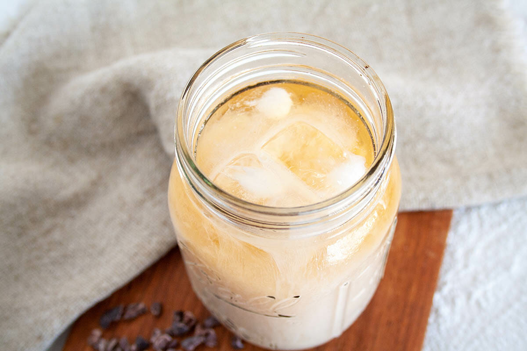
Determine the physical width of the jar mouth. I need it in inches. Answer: 2.7 inches
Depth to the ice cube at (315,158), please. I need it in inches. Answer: 11.7 inches
